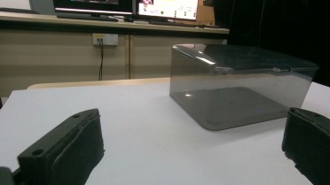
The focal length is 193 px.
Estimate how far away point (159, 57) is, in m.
1.646
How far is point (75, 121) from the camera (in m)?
0.078
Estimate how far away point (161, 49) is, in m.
1.613
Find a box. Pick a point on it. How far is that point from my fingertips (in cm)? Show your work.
Where the fingertips would meet: at (189, 116), depth ~ 11.4 cm
Box: at (240, 84), depth ~ 27.6 cm
Forward = object depth - fingertip depth = 27.6 - 11.4 = 16.2 cm
Right of the fingertips ~ 8.7 cm
Down from the fingertips ~ -3.5 cm
Total distance = sqrt(forward**2 + right**2 + down**2) = sqrt(16.2**2 + 8.7**2 + (-3.5)**2) = 18.7 cm
